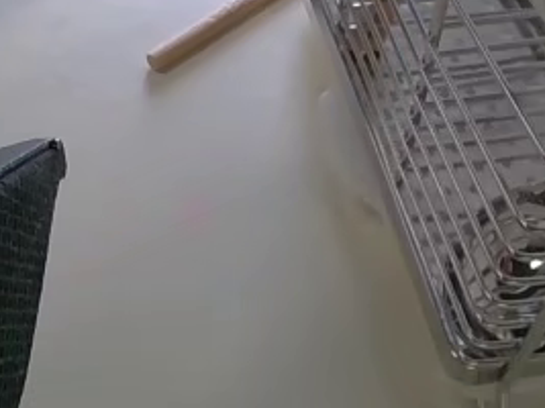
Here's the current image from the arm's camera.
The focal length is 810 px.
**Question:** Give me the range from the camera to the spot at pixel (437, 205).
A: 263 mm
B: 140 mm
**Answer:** A

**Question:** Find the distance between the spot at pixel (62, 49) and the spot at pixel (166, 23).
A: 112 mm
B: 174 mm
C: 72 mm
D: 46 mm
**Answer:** D

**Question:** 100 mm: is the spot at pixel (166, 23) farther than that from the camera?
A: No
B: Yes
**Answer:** B

